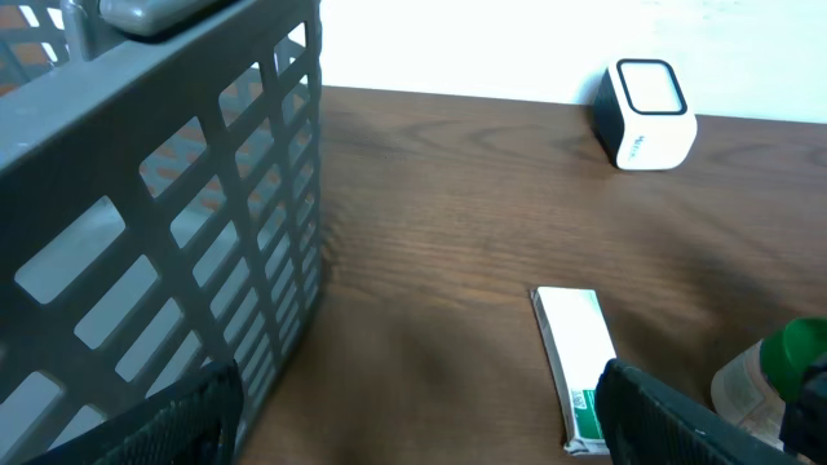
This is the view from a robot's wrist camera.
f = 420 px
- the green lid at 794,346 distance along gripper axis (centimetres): 12.9
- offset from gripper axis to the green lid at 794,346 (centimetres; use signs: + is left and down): (-23.3, 10.3)
